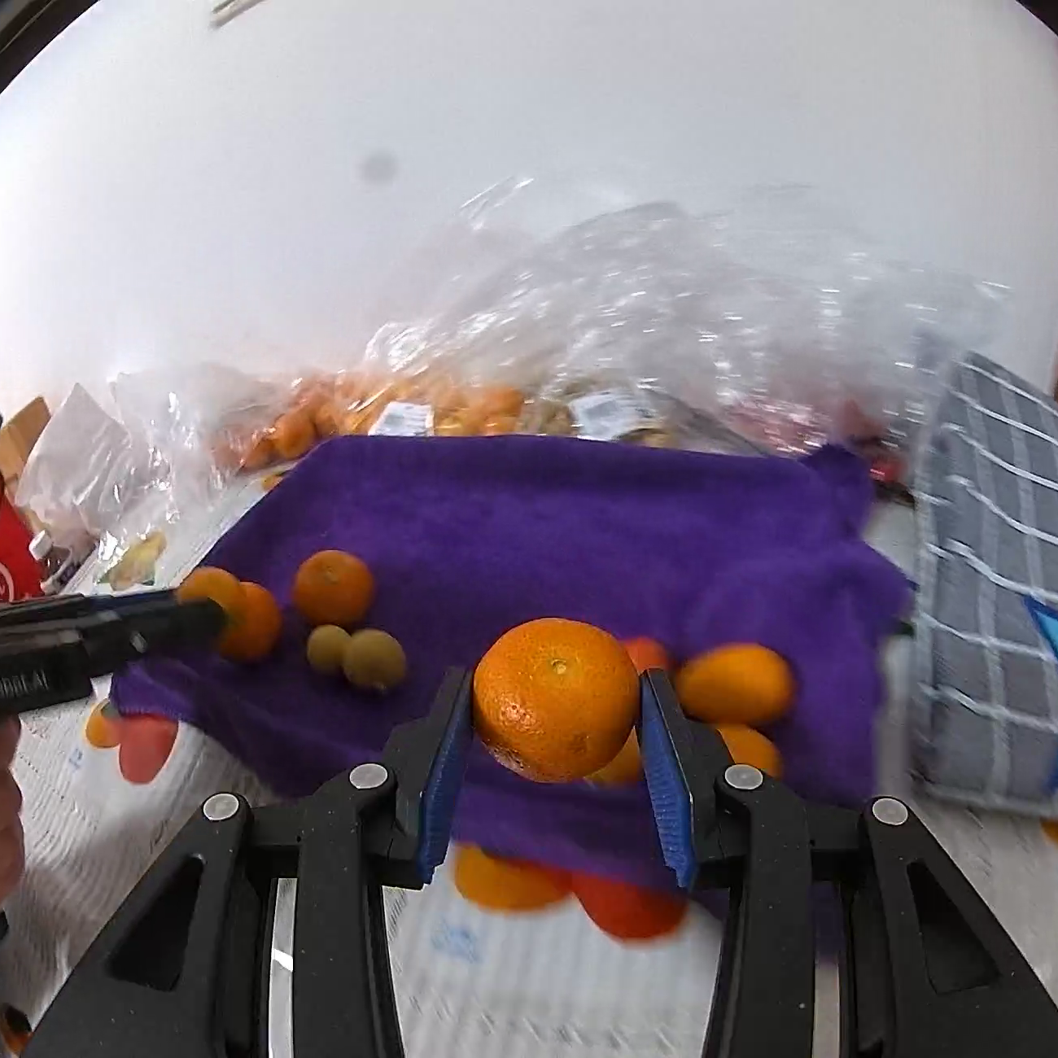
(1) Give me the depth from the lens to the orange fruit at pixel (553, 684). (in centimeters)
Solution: That's 10.1 centimeters.
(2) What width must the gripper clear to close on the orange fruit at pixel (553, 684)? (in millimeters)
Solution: The orange fruit at pixel (553, 684): about 36 millimeters.
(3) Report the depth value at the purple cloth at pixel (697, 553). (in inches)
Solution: Around 9.9 inches.
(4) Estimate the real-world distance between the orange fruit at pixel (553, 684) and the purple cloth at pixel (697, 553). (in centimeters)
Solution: Straight line: 17.0 centimeters.
